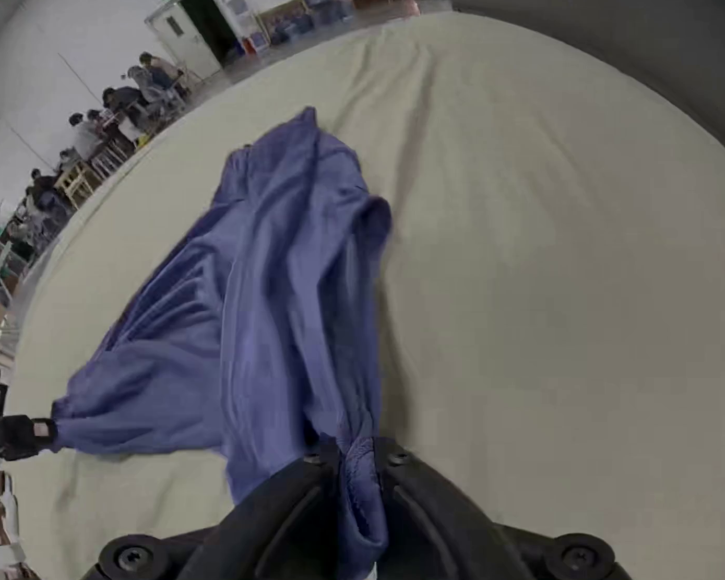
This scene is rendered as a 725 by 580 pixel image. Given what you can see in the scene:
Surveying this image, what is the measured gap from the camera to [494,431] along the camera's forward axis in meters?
0.151

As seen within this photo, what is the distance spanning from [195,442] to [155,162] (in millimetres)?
843

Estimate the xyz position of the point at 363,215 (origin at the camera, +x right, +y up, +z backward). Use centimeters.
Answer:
(0.1, 6.4, -24.8)

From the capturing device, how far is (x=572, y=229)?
20.1 cm

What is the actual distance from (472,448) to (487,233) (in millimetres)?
160

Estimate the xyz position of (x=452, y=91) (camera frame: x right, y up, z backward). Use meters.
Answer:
(0.131, 0.287, -0.357)

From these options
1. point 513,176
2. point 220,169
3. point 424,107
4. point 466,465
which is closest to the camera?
point 466,465

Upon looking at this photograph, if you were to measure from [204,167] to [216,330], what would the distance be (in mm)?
432

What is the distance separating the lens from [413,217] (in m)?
0.253

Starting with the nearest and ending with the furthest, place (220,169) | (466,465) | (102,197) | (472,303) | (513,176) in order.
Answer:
(466,465) → (472,303) → (513,176) → (220,169) → (102,197)

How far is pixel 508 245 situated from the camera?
21.2 cm

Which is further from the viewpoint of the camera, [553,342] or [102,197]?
[102,197]

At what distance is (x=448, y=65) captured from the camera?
0.415 m

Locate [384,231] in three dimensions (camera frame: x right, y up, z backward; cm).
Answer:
(1.9, 5.1, -25.1)

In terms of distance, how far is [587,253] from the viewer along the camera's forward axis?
18.7 centimetres

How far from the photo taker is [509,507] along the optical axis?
125mm

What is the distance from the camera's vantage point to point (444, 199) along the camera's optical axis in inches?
9.97

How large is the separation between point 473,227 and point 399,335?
0.357 feet

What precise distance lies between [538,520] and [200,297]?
269 mm

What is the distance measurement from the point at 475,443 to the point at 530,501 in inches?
1.99

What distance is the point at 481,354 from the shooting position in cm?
17.8

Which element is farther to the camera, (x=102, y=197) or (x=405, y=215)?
(x=102, y=197)

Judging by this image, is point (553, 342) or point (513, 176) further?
point (513, 176)
